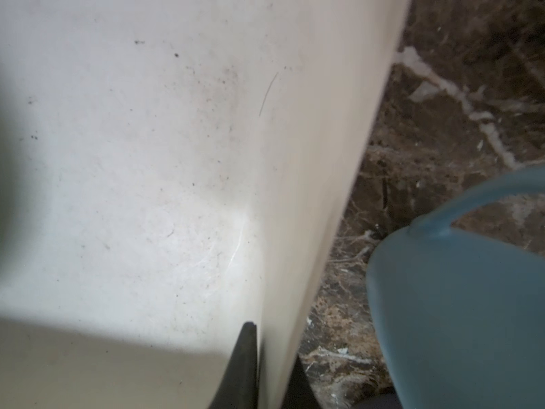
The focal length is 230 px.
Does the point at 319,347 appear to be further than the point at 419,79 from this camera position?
Yes

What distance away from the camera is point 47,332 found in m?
0.15

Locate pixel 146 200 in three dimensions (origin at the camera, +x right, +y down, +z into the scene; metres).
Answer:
(-0.068, -0.002, 0.122)

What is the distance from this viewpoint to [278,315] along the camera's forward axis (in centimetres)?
12.6

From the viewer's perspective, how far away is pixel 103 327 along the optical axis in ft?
0.49

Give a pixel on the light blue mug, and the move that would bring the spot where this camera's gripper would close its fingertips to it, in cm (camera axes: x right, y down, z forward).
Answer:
[469, 301], offset (7.0, -1.9, -1.5)

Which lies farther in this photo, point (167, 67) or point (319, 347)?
point (319, 347)

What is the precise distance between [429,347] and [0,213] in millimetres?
213

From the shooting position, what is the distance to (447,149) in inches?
4.80

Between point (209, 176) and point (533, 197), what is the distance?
178 mm

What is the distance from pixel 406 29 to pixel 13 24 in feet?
0.56

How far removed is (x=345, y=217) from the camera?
13.3cm

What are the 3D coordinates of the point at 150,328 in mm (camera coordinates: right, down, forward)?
(-82, 77, 151)

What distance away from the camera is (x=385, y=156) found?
12.2cm

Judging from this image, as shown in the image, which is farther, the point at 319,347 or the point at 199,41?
the point at 319,347

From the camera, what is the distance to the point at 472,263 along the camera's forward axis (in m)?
0.09

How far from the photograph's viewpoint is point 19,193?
118 millimetres

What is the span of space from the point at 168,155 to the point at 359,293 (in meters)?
0.14
